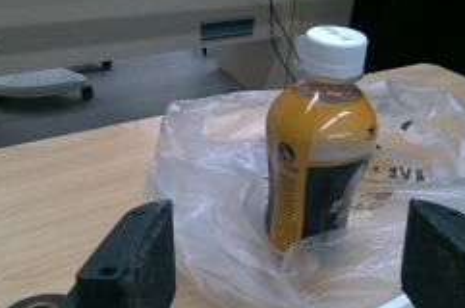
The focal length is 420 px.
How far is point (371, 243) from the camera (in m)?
0.201
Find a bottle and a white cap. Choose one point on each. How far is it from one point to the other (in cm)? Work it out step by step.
Bottle: pixel (321, 124), depth ≈ 20.2 cm
White cap: pixel (330, 49), depth ≈ 19.0 cm
Gap across the image ≈ 3.2 cm
Depth gap = 20.2 - 19.0 = 1.2 cm
Straight-line distance = √(gap across the image² + depth gap²) = √(3.2² + 1.2²) = 3.4 cm
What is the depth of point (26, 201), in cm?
35.1
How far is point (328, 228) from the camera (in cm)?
24.3
